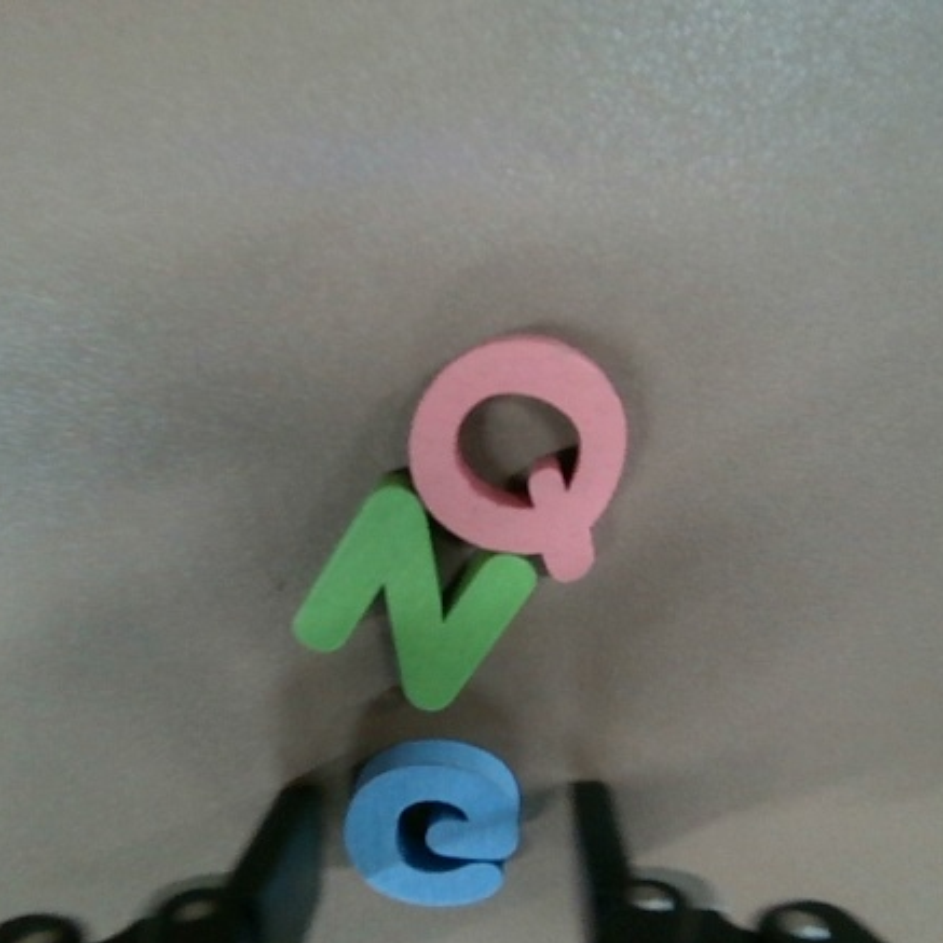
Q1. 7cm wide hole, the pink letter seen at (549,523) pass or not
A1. Yes.

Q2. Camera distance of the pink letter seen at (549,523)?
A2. 0.132m.

